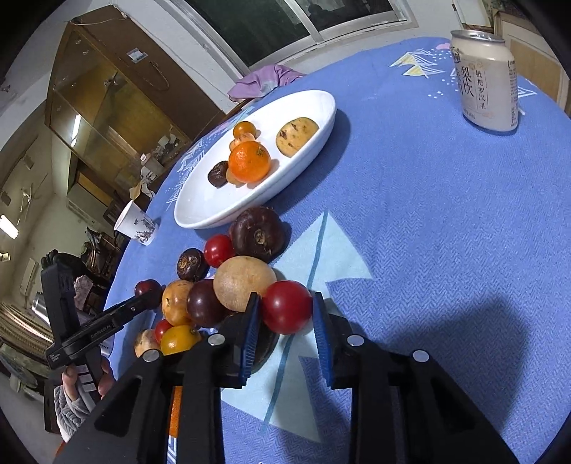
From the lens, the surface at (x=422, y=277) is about 107 millimetres away.
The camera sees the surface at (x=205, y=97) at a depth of 1175 millimetres.
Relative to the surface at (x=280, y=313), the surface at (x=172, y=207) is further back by 303 millimetres.
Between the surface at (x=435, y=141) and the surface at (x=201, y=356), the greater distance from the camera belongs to the surface at (x=435, y=141).
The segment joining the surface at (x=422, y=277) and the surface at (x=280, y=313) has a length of 82 millimetres.
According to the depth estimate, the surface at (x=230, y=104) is 1266 millimetres from the camera.
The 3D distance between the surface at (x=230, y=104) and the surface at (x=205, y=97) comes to 186 millimetres.
